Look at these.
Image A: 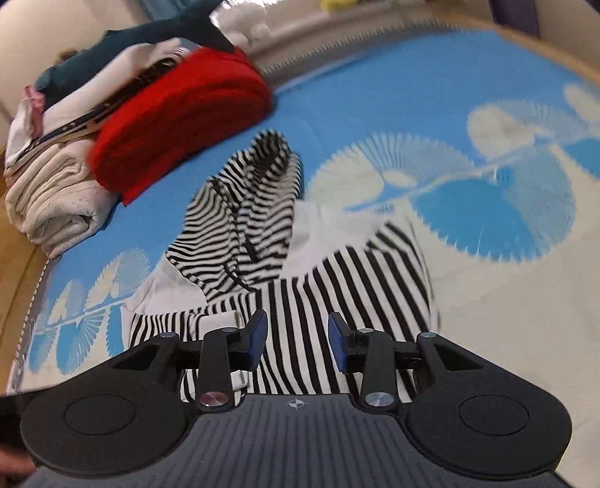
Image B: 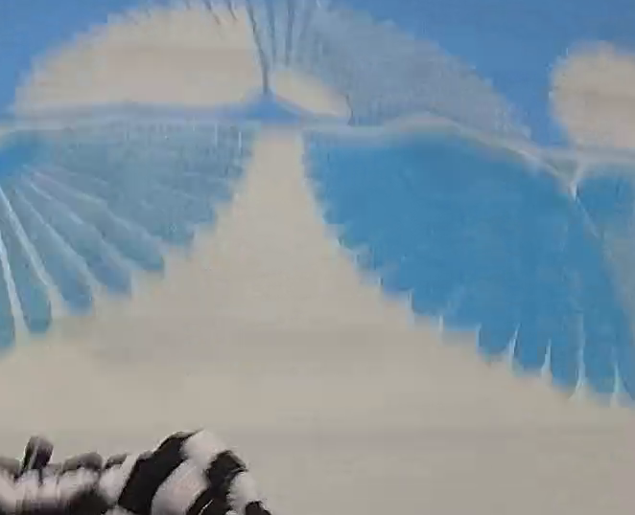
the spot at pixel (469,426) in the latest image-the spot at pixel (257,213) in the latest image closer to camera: the spot at pixel (469,426) in the latest image
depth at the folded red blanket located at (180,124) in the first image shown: 63.0 centimetres
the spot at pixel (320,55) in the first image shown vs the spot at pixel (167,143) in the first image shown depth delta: 18.9 centimetres
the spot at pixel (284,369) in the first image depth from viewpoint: 27.0 centimetres
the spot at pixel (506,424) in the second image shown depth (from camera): 23.0 centimetres
